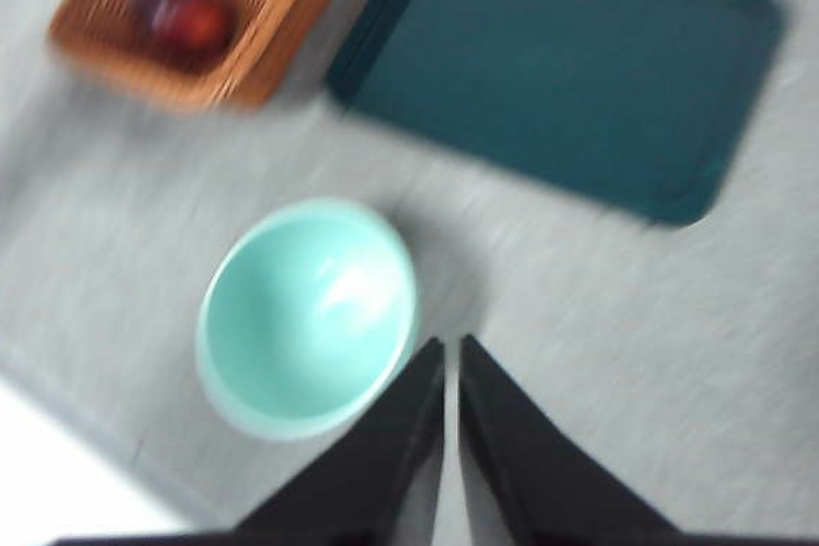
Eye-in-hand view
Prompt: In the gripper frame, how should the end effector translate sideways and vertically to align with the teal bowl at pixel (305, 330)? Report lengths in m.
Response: Left 0.086 metres / down 0.137 metres

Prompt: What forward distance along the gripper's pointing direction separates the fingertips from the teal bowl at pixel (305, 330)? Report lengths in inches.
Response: About 8.9 inches

